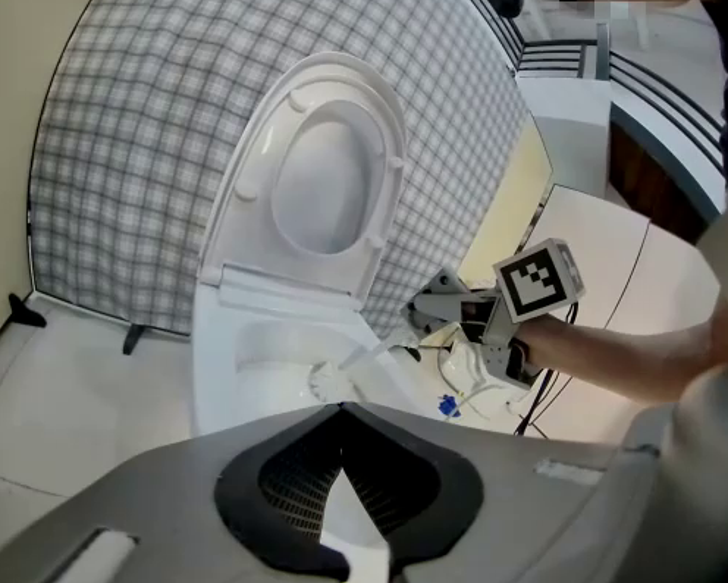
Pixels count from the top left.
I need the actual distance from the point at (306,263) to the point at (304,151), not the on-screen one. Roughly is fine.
Approx. 9 in.

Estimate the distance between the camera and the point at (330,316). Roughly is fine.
Approx. 18 in.

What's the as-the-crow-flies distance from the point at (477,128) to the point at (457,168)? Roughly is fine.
Approx. 9 in.

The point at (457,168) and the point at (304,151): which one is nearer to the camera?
The point at (304,151).

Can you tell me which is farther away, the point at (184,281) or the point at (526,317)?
The point at (184,281).

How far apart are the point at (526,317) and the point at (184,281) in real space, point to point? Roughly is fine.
Approx. 32 in.

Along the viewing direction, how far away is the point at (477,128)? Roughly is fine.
Approx. 34 in.

